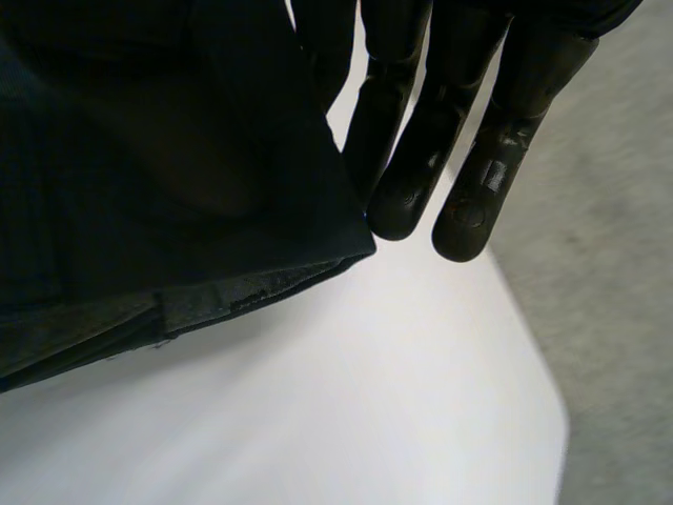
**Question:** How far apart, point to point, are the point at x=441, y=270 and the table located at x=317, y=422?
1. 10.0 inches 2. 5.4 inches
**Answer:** 1.

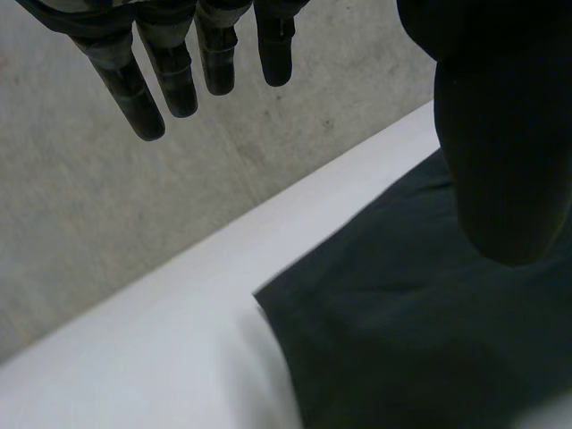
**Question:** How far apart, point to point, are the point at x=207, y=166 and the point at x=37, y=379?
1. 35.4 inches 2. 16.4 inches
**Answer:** 2.

